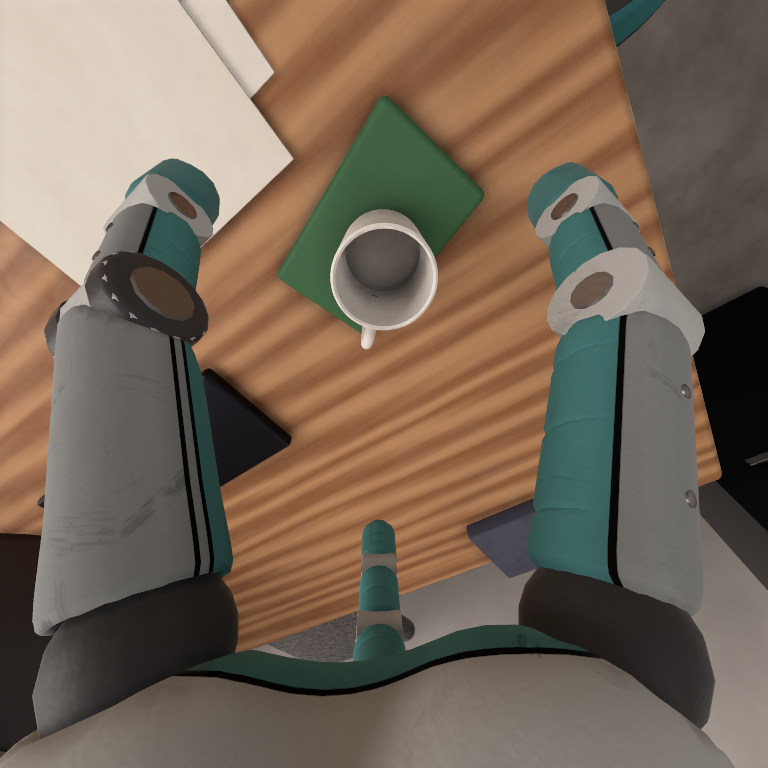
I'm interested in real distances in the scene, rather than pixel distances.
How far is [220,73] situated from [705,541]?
2.09 meters

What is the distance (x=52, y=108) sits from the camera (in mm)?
305

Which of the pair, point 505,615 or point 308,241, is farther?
point 505,615

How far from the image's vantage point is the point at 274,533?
67.2cm

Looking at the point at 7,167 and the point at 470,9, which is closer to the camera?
the point at 470,9

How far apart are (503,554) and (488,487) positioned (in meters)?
0.17

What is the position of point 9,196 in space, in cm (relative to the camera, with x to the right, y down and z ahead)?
(-36.9, -18.5, 34.2)

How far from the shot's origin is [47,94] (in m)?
0.30

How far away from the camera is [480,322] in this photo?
0.43m

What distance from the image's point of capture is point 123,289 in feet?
0.17

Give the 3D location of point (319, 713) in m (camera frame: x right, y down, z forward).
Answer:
(-0.006, 0.033, 0.035)

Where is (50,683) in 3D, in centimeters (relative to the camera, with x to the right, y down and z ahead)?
(-3.1, 2.8, 3.2)

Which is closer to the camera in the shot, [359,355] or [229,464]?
[359,355]

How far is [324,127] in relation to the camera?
0.32 metres

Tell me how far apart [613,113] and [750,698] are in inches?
70.39

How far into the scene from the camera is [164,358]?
0.05 metres

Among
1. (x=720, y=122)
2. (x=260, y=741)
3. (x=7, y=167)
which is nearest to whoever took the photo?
(x=260, y=741)

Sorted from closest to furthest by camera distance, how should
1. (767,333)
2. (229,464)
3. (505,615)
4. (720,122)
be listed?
(229,464) → (720,122) → (767,333) → (505,615)

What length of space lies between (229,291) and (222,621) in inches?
16.59

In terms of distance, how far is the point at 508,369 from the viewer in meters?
0.47

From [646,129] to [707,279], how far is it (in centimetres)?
55.9

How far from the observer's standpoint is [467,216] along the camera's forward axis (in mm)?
353

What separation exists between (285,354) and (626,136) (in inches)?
16.79
